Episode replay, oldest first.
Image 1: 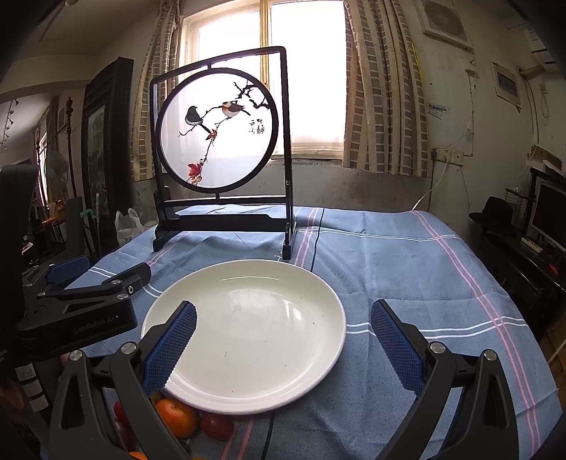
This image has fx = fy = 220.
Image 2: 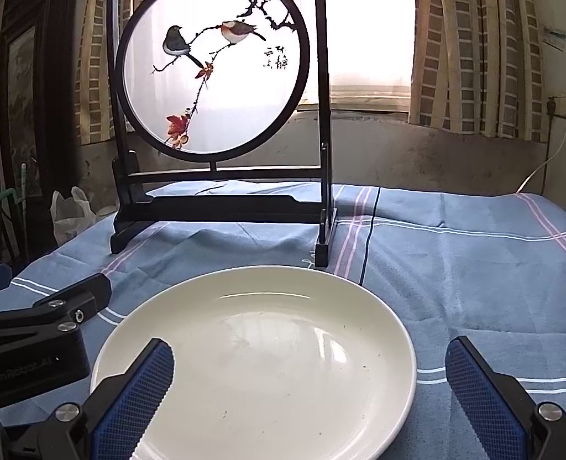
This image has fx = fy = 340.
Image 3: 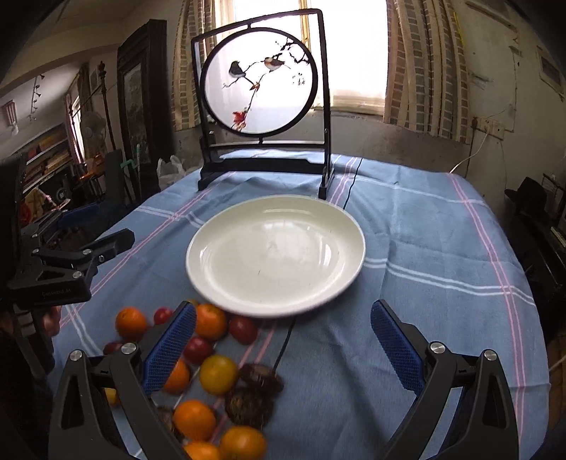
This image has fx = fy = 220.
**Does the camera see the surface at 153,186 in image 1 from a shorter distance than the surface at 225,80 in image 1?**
No

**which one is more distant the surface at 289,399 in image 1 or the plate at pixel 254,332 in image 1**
The plate at pixel 254,332 in image 1, I'd say.

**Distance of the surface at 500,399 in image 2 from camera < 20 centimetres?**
Yes

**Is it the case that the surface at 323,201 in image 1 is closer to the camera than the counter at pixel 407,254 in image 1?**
No

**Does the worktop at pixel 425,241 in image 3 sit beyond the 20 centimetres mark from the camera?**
Yes

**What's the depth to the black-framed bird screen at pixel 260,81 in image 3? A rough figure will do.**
41 centimetres from the camera.

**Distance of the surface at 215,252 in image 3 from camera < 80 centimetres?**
Yes

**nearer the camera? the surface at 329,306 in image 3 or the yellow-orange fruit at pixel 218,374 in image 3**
The yellow-orange fruit at pixel 218,374 in image 3, it seems.

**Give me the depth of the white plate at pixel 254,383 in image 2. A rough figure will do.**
Its depth is about 25 centimetres.

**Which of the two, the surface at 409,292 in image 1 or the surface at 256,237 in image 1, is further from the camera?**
the surface at 256,237 in image 1

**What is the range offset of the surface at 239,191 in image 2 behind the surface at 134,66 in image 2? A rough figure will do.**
The gap is 25 centimetres.

